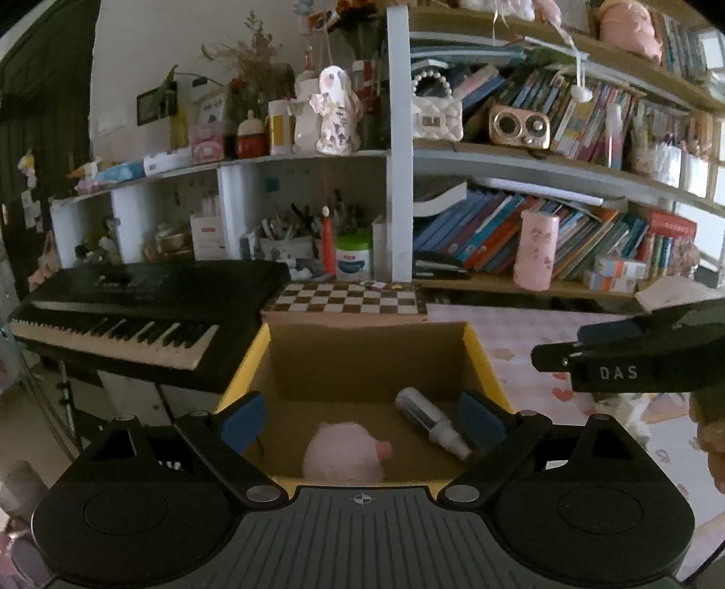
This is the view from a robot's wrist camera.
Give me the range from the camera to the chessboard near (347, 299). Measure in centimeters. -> 57.4
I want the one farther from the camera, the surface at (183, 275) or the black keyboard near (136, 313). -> surface at (183, 275)
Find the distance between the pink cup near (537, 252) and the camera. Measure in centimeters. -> 59.3
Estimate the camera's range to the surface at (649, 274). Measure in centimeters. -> 60.7
